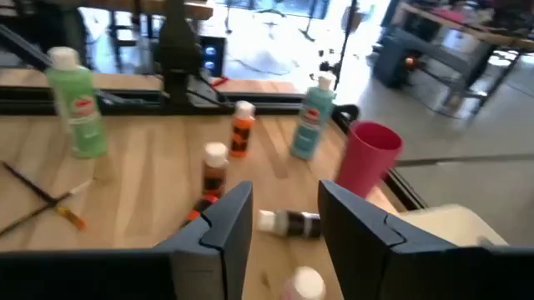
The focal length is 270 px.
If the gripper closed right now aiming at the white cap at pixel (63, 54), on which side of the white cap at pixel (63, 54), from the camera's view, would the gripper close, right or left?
right

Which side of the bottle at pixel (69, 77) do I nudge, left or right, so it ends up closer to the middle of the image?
left

